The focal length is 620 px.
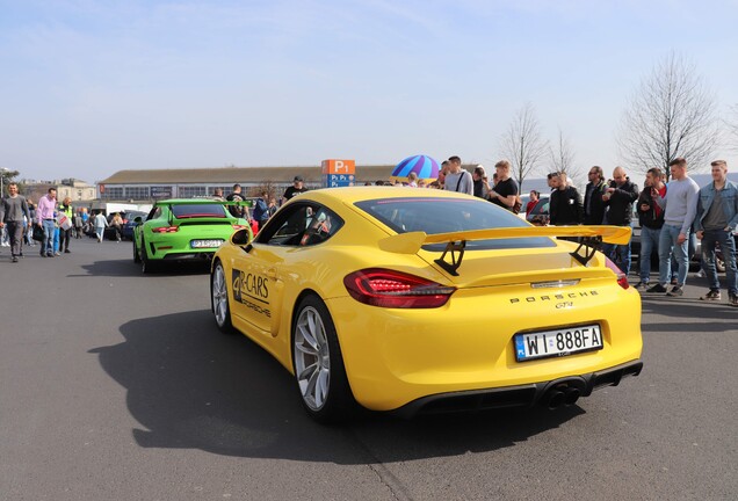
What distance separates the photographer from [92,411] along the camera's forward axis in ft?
12.8

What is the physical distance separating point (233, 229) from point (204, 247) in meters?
0.65

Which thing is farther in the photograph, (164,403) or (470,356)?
(164,403)

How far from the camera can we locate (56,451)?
3.28 m

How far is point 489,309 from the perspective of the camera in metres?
3.09

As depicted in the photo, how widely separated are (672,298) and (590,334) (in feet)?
19.6

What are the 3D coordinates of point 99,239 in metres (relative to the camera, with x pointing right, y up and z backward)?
(-12.25, 0.50, -28.33)

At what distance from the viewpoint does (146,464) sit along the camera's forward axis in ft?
10.2

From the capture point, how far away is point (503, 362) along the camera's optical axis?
308 centimetres

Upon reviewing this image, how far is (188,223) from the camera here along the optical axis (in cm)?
1126

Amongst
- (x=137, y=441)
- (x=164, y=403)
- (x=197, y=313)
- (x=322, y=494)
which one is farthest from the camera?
(x=197, y=313)

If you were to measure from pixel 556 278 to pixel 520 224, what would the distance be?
0.97 meters

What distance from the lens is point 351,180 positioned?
32.5 m

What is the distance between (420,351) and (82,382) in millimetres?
2832

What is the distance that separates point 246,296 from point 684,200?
635 cm

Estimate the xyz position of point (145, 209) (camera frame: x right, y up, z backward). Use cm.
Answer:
(-1847, 341, -5159)

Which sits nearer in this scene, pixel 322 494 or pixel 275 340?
pixel 322 494

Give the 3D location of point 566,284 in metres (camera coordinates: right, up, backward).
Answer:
(1.06, -0.18, -3.33)

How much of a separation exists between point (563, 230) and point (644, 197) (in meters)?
6.80

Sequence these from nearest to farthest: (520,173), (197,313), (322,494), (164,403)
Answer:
(322,494), (164,403), (197,313), (520,173)

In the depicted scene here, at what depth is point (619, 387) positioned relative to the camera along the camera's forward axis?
430 centimetres

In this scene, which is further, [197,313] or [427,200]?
[197,313]

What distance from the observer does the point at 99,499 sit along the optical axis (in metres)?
2.75
